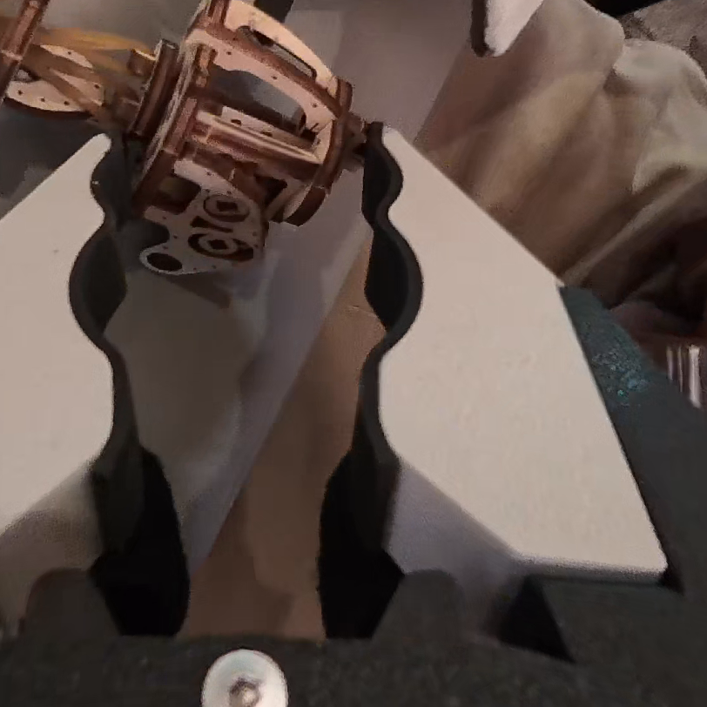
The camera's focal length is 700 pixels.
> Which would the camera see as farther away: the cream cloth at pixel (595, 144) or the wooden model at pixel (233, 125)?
It would be the cream cloth.
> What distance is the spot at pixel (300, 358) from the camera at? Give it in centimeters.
18.6cm.
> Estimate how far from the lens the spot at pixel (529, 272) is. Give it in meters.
I'd estimate 0.100m.
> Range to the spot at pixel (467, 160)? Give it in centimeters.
It's roughly 28.6cm from the lens.
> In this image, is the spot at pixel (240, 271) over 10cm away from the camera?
yes
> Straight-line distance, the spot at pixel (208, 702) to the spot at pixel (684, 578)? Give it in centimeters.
4.2cm
